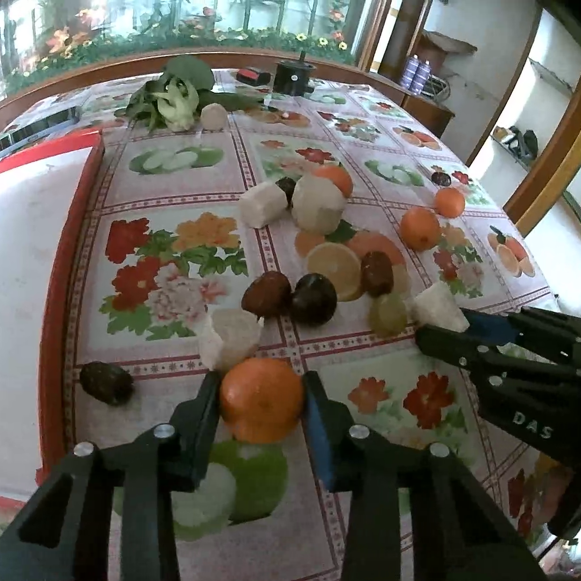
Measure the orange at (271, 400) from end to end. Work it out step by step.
Real size ≈ 3.2 cm
Endpoints: (220, 400), (303, 400)
Size in the image = 303 − 220 = 83 px
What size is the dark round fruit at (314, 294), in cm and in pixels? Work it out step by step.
Real size ≈ 2.7 cm
Endpoints: (310, 325), (318, 274)
Size in the image = √((318 − 310)² + (325 − 274)²) = 52 px
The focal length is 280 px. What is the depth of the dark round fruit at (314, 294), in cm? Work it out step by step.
Distance = focal length × real size ÷ size in the image = 280 × 2.7 ÷ 52 = 14.5 cm
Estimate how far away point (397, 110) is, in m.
0.392
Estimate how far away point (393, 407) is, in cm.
13.3
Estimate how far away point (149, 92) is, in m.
0.233
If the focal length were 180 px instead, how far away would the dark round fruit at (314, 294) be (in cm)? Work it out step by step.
Distance = focal length × real size ÷ size in the image = 180 × 2.7 ÷ 52 = 9.3 cm
